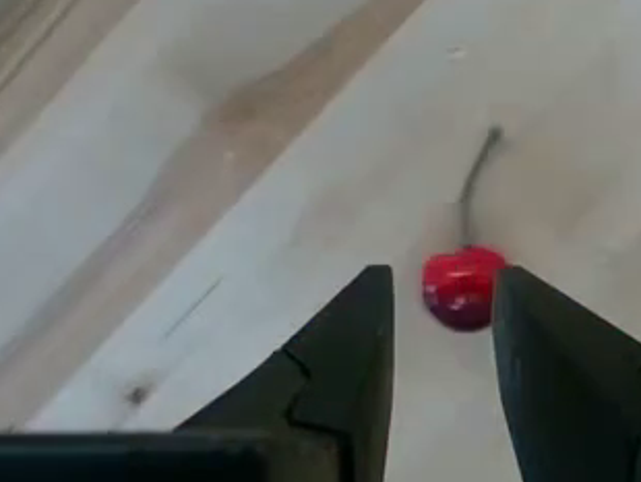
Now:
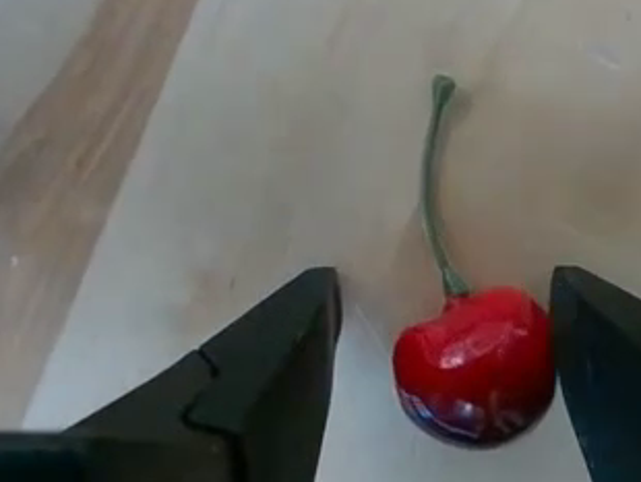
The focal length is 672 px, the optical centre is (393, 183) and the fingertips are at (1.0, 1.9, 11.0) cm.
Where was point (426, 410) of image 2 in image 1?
[435, 300]
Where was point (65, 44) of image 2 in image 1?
[300, 44]
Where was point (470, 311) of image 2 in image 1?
[469, 254]
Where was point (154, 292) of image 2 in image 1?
[297, 197]
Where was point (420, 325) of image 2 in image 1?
[442, 254]
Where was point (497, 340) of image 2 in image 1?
[474, 270]
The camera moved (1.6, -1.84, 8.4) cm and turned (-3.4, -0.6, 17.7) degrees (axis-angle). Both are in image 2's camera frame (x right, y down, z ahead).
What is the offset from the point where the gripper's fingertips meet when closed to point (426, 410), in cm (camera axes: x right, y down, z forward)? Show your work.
In image 1: (435, 300)
Lens distortion: small
Without the rotation = (435, 300) rotated by (3.4, 0.6, -17.7) degrees = (469, 241)
Disparity in y = 241 - 410 = -169 px
Pixels from centre = 241 - 183 = 58 px
Depth = (focal length · move down - pixels from centre · move ahead) / disparity = (672 · (-1.84) - 58 · 8.4) / (-169) = (-1236.48 - 487.2) / (-169) = -1723.68 / (-169) = 10.2 cm
Right of the camera = (x - centre x) · depth / focal length = (426 - 393) · 10.2 / 672 = 0.5 cm
Down from the camera = (y - centre y) · depth / focal length = (410 - 183) · 10.2 / 672 = 3.4 cm
Offset = (right, down, depth) - fingertips = (0.5, 3.4, 10.2) - (1.0, 1.9, 11.0) = (-0.5, 1.5, -0.8) cm
If I closed now, would that point be between the fingertips? maybe
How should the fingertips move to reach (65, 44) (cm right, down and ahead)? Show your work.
In image 1: (300, 44)
Lens distortion: small
Without the rotation = (300, 44) rotated by (3.4, 0.6, -17.7) degrees = (262, 37)
Disparity in x = 262 - 65 = 197 px
Pixels from centre = 262 - 393 = -131 px
Depth = (focal length · move right - pixels from centre · move ahead) / disparity = (672 · 1.6 - (-131) · 8.4) / 197 = (1075.2 - (-1100.4)) / 197 = 2175.6 / 197 = 11.0 cm
Right of the camera = (x - centre x) · depth / focal length = (65 - 393) · 11.0 / 672 = -5.4 cm
Down from the camera = (y - centre y) · depth / focal length = (44 - 183) · 11.0 / 672 = -2.3 cm
Offset = (right, down, depth) - fingertips = (-5.4, -2.3, 11.0) - (1.0, 1.9, 11.0) = (-6.4, -4.2, 0.0) cm
If I closed now, would that point be between the fingertips? no
